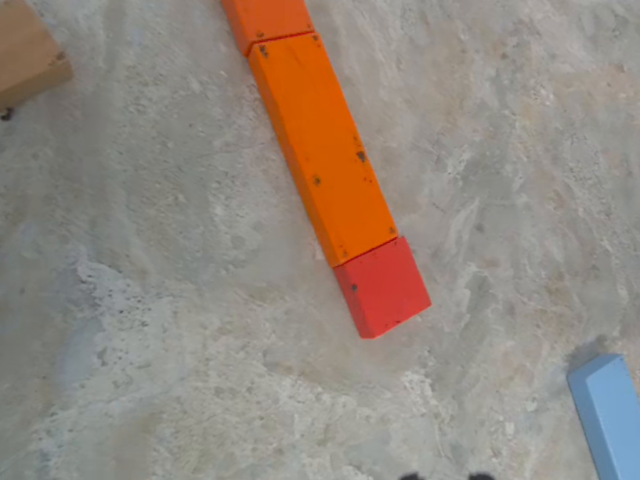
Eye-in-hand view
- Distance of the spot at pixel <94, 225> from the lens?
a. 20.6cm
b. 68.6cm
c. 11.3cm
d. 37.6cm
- a.
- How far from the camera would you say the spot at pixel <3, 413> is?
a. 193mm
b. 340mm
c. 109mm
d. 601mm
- a.
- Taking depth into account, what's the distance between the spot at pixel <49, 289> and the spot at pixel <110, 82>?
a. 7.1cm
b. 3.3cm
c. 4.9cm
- a.
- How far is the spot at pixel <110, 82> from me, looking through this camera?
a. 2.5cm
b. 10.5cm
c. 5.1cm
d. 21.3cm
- d.
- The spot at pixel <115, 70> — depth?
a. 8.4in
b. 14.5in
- a.
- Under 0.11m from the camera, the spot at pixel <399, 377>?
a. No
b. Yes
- a.
